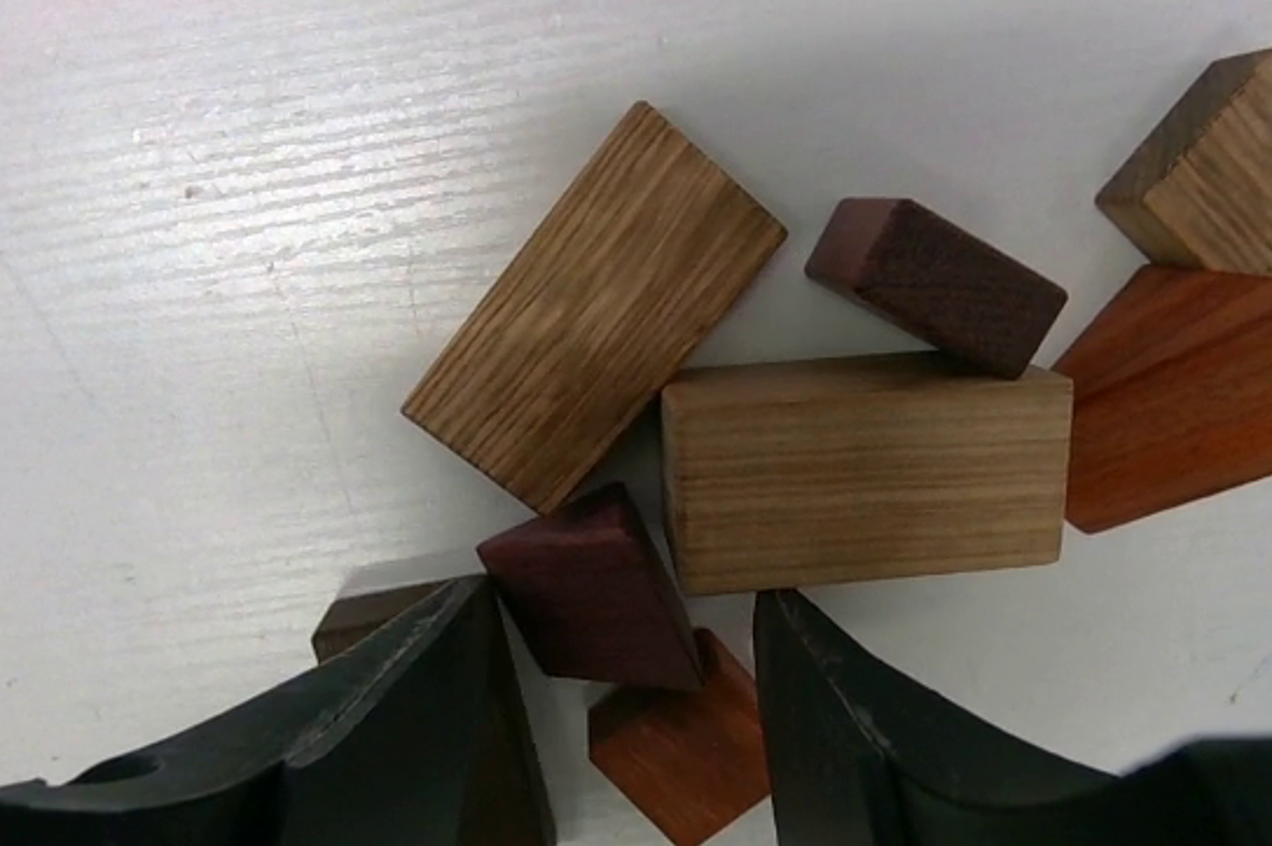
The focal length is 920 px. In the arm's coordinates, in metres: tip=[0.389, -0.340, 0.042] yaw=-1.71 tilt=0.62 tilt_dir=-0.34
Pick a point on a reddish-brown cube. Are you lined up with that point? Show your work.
Reddish-brown cube: pixel (690, 756)
Going straight down, the gripper lands at: (620, 600)
Gap right in the image ≈ 0.013 m
Gap up in the image ≈ -0.032 m
Image right, in the arm's axes = (cos(yaw), sin(yaw)) = (cos(-1.71), sin(-1.71)) = (-0.139, -0.990)
Image up, in the arm's axes = (-sin(yaw), cos(yaw)) = (0.990, -0.139)
Move = gap right × image right + gap up × image up = 0.013 × (-0.139, -0.990) + (-0.032) × (0.990, -0.139) = (-0.033, -0.008) m
Target = tip + move = (0.389, -0.340) + (-0.033, -0.008) = (0.356, -0.348) m
Distance to move = √((-0.033)² + (-0.008)²) = 0.034 m
Lined up (within 0.02 m)? 0.034 ≥ 0.02, so no
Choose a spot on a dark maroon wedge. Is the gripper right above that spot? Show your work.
Dark maroon wedge: pixel (595, 599)
Going straight down, the gripper lands at: (620, 600)
Gap right in the image ≈ -0.004 m
Gap up in the image ≈ 0.001 m
Image right, in the arm's axes = (cos(yaw), sin(yaw)) = (cos(-1.71), sin(-1.71)) = (-0.139, -0.990)
Image up, in the arm's axes = (-sin(yaw), cos(yaw)) = (0.990, -0.139)
Move = gap right × image right + gap up × image up = -0.004 × (-0.139, -0.990) + 0.001 × (0.990, -0.139) = (0.002, 0.004) m
Target = tip + move = (0.389, -0.340) + (0.002, 0.004) = (0.391, -0.336) m
Distance to move = √(0.002² + 0.004²) = 0.004 m
Lined up (within 0.02 m)? 0.004 < 0.02, so yes
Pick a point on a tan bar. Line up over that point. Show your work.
Tan bar: pixel (861, 470)
Going straight down, the gripper lands at: (620, 600)
Gap right in the image ≈ 0.034 m
Gap up in the image ≈ 0.025 m
Image right, in the arm's axes = (cos(yaw), sin(yaw)) = (cos(-1.71), sin(-1.71)) = (-0.139, -0.990)
Image up, in the arm's axes = (-sin(yaw), cos(yaw)) = (0.990, -0.139)
Move = gap right × image right + gap up × image up = 0.034 × (-0.139, -0.990) + 0.025 × (0.990, -0.139) = (0.020, -0.037) m
Target = tip + move = (0.389, -0.340) + (0.020, -0.037) = (0.409, -0.377) m
Distance to move = √(0.020² + (-0.037)²) = 0.042 m
Lined up before moving (within 0.02 m)? 0.042 ≥ 0.02, so no
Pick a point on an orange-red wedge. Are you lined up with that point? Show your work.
Orange-red wedge: pixel (1226, 400)
Going straight down, the gripper lands at: (620, 600)
Gap right in the image ≈ 0.091 m
Gap up in the image ≈ 0.034 m
Image right, in the arm's axes = (cos(yaw), sin(yaw)) = (cos(-1.71), sin(-1.71)) = (-0.139, -0.990)
Image up, in the arm's axes = (-sin(yaw), cos(yaw)) = (0.990, -0.139)
Move = gap right × image right + gap up × image up = 0.091 × (-0.139, -0.990) + 0.034 × (0.990, -0.139) = (0.021, -0.095) m
Target = tip + move = (0.389, -0.340) + (0.021, -0.095) = (0.410, -0.435) m
Distance to move = √(0.021² + (-0.095)²) = 0.097 m
Lined up (within 0.02 m)? 0.097 ≥ 0.02, so no
